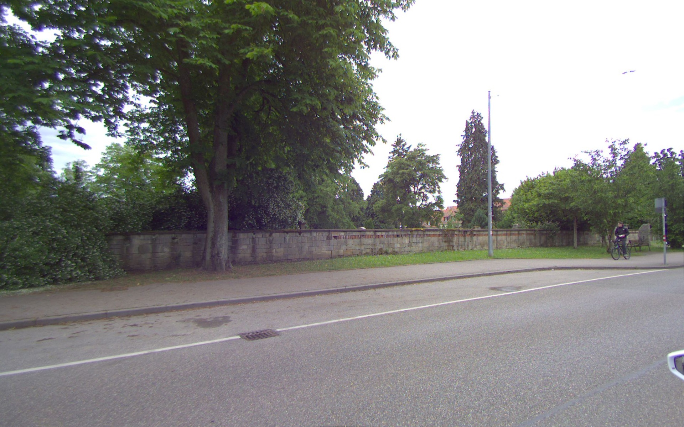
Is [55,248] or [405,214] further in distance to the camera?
[405,214]

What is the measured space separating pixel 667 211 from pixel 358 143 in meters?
26.3

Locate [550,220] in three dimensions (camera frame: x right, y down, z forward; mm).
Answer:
(16345, 334, 27896)

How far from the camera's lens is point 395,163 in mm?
54475

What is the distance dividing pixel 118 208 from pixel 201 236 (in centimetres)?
282

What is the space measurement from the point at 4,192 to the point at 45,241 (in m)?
2.62

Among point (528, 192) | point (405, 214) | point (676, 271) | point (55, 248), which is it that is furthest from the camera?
point (405, 214)

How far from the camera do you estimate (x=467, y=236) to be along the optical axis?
21978mm

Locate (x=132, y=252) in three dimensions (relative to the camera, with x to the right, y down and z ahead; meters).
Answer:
(-7.33, 1.21, 12.14)

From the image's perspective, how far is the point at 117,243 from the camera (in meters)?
11.9

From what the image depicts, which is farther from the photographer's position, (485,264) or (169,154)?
(169,154)

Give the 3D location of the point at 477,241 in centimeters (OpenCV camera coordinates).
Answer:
(849, 159, 2248)

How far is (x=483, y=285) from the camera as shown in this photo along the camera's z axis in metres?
9.59

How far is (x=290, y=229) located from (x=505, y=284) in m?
8.82

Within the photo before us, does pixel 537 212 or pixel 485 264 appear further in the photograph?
pixel 537 212

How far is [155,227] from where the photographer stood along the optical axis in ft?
41.5

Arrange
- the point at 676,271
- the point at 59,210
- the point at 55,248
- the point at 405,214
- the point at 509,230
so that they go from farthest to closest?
the point at 405,214
the point at 509,230
the point at 676,271
the point at 59,210
the point at 55,248

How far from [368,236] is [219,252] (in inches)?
313

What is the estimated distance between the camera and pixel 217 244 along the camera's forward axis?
11750 mm

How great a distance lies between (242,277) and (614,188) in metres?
21.0

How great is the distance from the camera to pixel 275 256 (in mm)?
14782

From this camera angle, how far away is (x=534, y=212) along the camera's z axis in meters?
26.0

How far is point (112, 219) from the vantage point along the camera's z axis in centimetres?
1207
